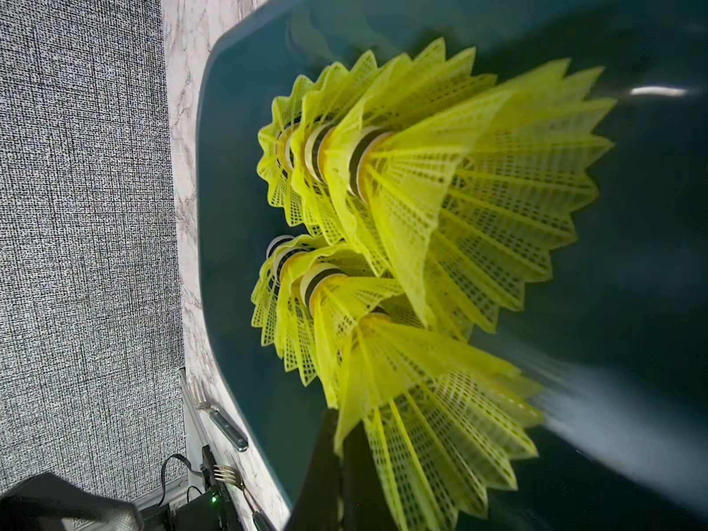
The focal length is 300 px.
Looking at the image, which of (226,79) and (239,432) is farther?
(239,432)

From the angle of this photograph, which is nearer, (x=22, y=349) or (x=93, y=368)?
(x=22, y=349)

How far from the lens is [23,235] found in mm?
467

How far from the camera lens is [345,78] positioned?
102 millimetres

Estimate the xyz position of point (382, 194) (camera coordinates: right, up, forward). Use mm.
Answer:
(9, 21, 93)

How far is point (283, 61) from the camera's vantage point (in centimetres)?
12.0

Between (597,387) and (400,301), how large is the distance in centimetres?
6.1

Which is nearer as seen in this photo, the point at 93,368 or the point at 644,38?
the point at 644,38

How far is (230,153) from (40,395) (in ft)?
2.285

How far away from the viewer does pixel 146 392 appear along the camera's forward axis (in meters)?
0.654

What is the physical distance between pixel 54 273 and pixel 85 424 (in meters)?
0.307

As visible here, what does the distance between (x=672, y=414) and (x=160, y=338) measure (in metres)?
0.774

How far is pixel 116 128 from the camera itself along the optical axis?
0.513 meters

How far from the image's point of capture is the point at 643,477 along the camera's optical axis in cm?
8.7

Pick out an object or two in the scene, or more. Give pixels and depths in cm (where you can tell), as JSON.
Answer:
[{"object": "box", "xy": [231, 299], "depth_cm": 19.0}, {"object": "end shuttlecock", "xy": [421, 404]}]

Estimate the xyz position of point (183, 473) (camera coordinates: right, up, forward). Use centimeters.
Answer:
(-44.0, -49.7, 75.2)

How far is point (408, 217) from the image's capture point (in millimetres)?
86

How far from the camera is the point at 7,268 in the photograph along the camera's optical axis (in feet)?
1.525
